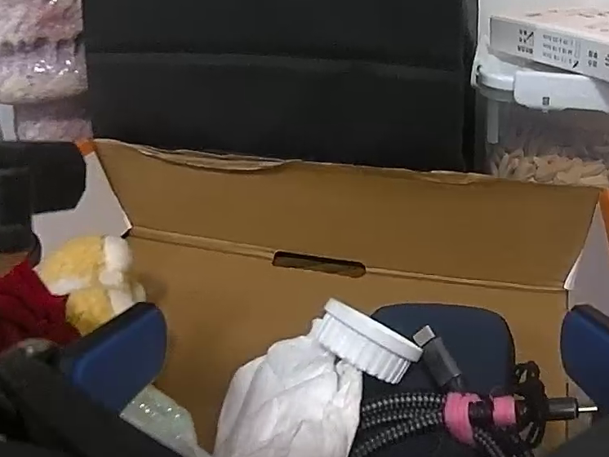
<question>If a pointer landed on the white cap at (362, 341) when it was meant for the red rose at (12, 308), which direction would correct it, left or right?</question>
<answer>Left.</answer>
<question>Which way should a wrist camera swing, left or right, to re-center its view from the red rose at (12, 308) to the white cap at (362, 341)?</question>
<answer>Right.</answer>
